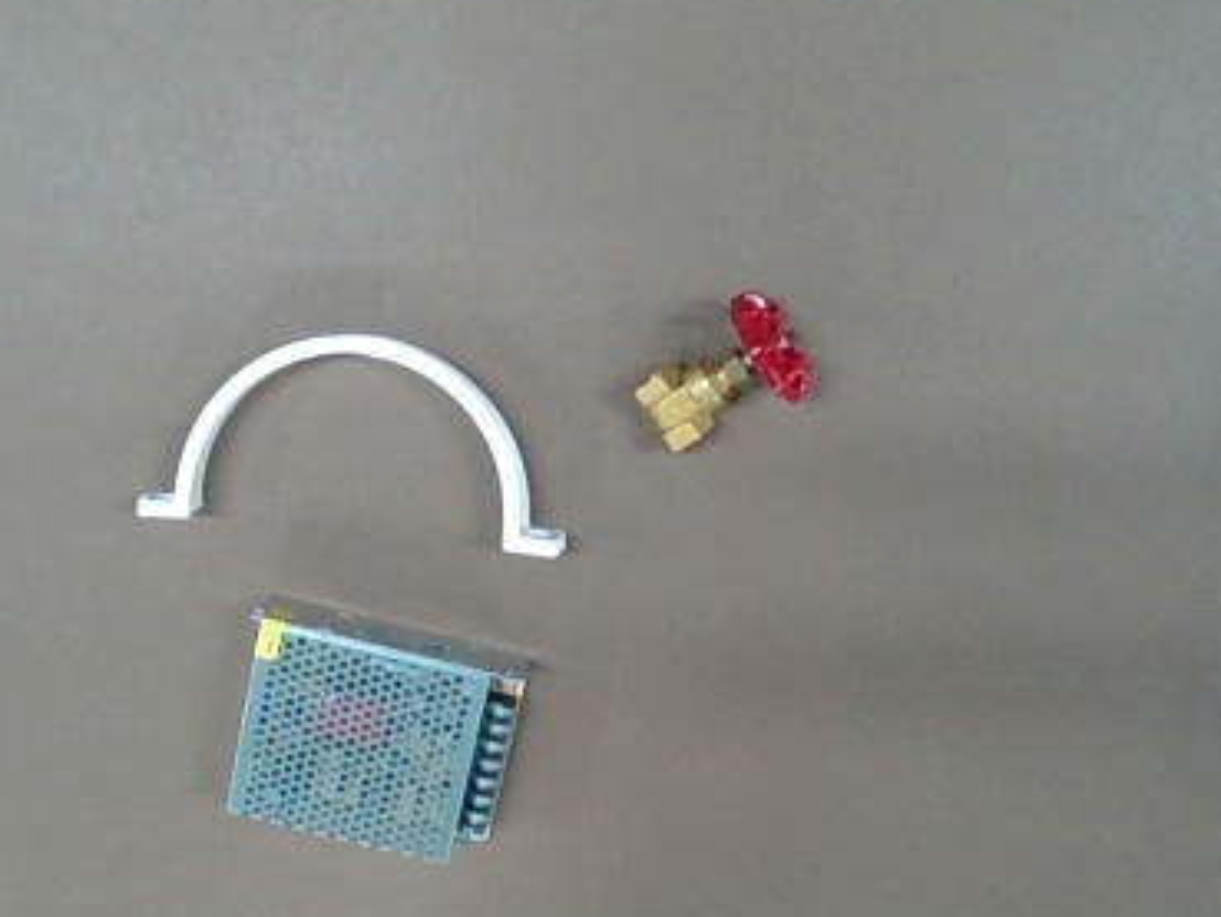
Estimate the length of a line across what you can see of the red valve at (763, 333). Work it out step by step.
Real span ≈ 5.1 cm
Edges: (742, 296), (800, 400)
Span in pixels = √((800 - 742)² + (400 - 296)²) = 119 px
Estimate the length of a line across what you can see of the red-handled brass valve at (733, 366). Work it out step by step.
Real span ≈ 7.0 cm
Edges: (649, 415), (790, 335)
Span in pixels = √((790 - 649)² + (415 - 335)²) = 162 px
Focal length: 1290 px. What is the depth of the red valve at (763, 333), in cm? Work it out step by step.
Depth = focal length · real span / span in pixels = 1290 · 5.1 / 119 = 55.3 cm
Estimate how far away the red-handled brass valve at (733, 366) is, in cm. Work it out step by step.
Depth = focal length · real span / span in pixels = 1290 · 7.0 / 162 = 55.7 cm
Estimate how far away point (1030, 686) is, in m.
0.606
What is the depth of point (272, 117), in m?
0.580
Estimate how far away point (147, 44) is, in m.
0.577
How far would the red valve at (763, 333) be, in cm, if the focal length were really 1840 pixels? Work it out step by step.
Depth = focal length · real span / span in pixels = 1840 · 5.1 / 119 = 78.9 cm
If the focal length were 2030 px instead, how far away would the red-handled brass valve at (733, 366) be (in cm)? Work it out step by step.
Depth = focal length · real span / span in pixels = 2030 · 7.0 / 162 = 87.7 cm
